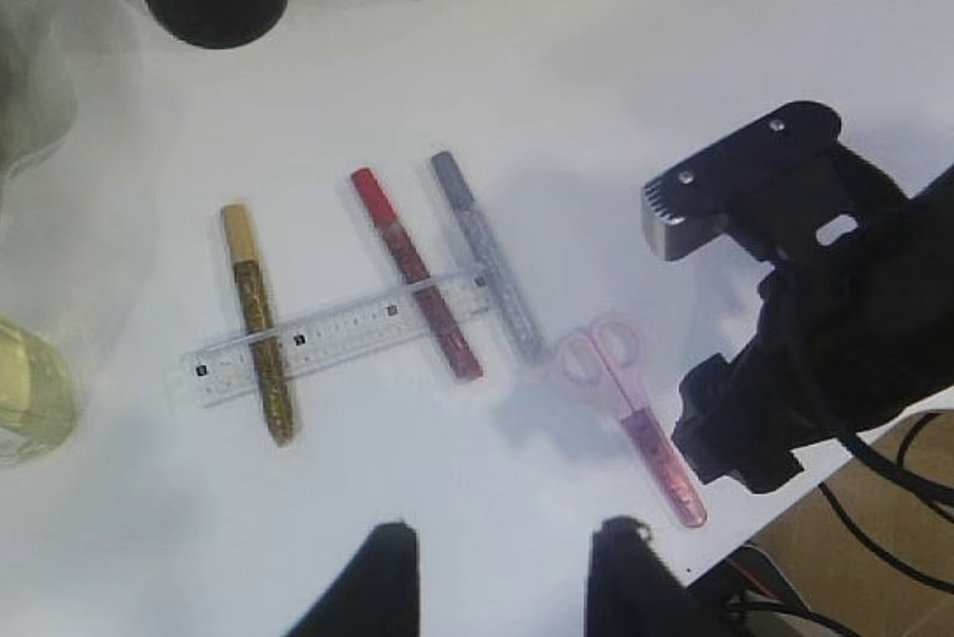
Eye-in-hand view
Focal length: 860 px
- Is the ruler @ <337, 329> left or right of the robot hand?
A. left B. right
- A
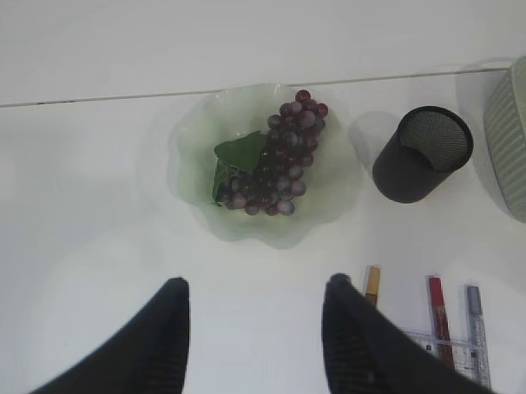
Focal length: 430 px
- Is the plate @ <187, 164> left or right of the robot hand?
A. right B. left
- B
